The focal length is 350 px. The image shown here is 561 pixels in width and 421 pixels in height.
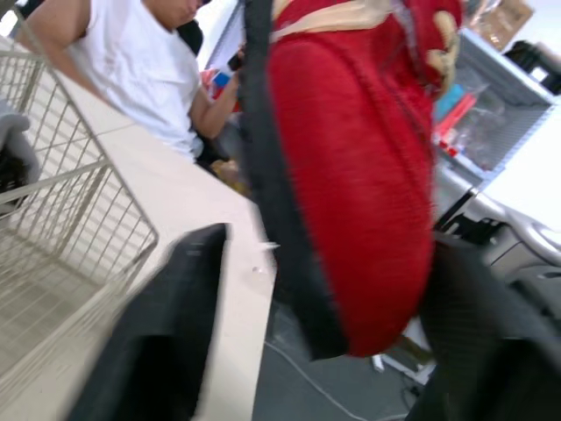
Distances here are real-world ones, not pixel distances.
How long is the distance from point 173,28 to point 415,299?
121.0 cm

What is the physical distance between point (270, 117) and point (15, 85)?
26.9cm

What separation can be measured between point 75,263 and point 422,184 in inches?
14.25

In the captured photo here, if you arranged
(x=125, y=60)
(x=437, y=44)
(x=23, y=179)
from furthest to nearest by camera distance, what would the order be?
1. (x=125, y=60)
2. (x=23, y=179)
3. (x=437, y=44)

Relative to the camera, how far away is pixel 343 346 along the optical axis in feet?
0.243

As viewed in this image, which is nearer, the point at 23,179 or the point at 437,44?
the point at 437,44

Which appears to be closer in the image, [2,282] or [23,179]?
[23,179]

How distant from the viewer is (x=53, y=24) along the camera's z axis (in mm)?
867

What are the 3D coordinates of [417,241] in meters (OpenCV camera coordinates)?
(0.029, 0.007, 0.074)

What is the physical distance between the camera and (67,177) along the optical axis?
224 mm

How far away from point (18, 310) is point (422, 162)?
12.90 inches

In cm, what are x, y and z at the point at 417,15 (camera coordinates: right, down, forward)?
(4.1, -5.9, 10.4)

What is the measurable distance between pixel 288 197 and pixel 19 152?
18.1 centimetres

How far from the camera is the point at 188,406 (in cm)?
7.1

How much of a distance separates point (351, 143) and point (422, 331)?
0.047 m

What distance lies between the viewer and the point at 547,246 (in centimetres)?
25.4

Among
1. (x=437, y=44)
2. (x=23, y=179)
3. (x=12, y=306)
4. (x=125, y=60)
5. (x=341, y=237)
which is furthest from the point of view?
(x=125, y=60)

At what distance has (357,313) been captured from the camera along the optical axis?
0.233 ft

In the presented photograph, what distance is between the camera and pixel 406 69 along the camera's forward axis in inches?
4.22

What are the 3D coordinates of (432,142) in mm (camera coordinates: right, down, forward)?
(42, -18, 97)

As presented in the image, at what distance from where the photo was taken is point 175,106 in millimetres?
1071

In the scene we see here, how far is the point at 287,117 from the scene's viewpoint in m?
0.079

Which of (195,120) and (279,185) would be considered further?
(195,120)
